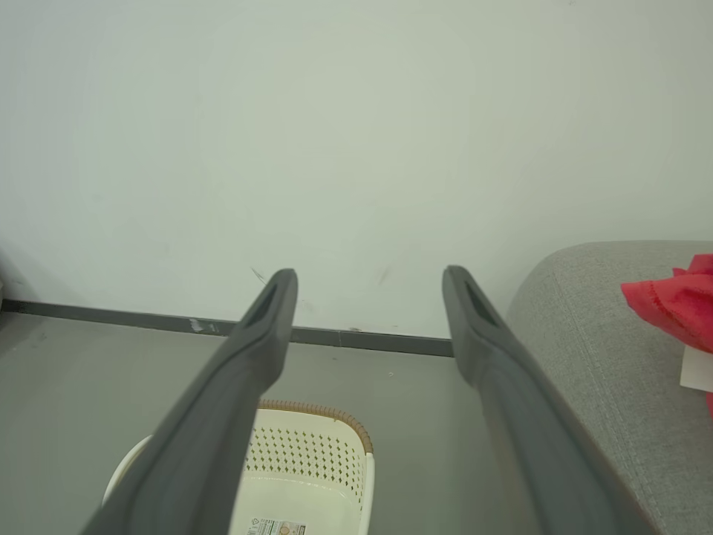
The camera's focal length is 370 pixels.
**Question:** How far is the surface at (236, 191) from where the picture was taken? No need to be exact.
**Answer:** 61 centimetres

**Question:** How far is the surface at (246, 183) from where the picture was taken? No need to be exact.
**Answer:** 60 centimetres

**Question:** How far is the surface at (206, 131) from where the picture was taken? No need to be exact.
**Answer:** 58 centimetres

